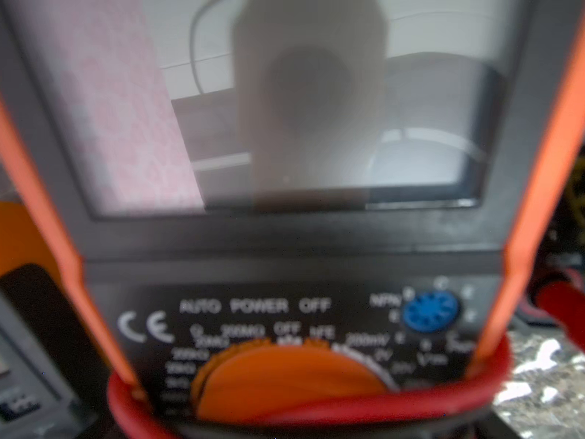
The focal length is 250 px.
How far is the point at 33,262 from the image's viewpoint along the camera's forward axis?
0.065m

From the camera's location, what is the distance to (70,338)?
0.222ft

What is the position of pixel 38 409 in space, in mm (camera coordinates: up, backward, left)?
(-48, -68, 69)

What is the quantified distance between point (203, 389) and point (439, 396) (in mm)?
44

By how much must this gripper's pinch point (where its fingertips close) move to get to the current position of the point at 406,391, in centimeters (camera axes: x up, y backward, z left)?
(2.1, 5.1, -1.8)

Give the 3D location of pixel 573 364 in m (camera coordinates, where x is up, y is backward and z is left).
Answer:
(-0.055, -0.098, -0.115)

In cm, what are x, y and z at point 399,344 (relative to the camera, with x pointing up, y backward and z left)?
(-2.0, -4.2, -1.9)

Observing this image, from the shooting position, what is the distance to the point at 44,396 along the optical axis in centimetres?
6.7

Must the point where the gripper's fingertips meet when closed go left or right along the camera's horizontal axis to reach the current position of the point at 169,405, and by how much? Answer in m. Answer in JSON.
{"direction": "left", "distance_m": 0.027}

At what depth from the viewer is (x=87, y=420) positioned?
0.232ft

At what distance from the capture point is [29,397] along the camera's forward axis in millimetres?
67

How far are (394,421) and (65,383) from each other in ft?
0.269

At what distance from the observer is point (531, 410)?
0.109 m

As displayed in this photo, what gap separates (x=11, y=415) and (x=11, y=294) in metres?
0.035

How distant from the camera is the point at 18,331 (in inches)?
2.45

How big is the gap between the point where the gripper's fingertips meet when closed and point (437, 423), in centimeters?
6.1

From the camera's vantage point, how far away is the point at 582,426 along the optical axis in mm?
111

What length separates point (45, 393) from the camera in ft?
0.219

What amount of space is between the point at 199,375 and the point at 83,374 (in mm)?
47
